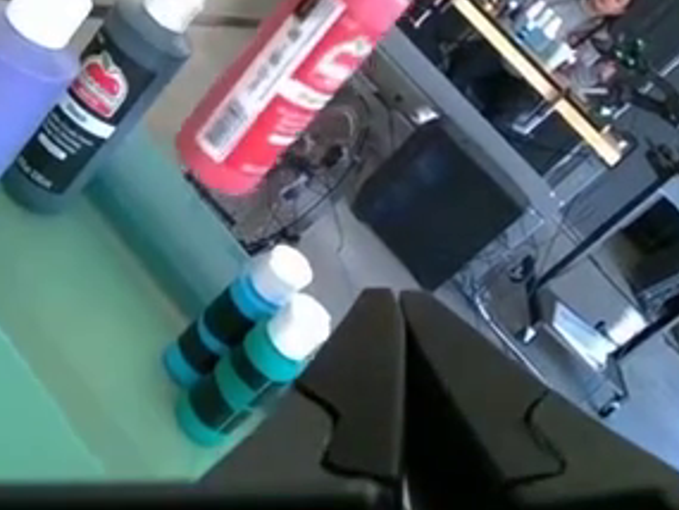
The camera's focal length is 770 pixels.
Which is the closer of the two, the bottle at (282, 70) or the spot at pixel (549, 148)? Should be the bottle at (282, 70).
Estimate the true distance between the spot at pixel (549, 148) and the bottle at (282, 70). 2.95 m or so.
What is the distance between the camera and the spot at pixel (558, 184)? Approximately 3.03 m.
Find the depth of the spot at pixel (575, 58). I'd estimate 3.34 m.
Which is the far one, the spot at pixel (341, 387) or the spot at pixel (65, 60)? The farther one is the spot at pixel (65, 60).
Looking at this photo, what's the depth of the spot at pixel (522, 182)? Close to 2.96 m.
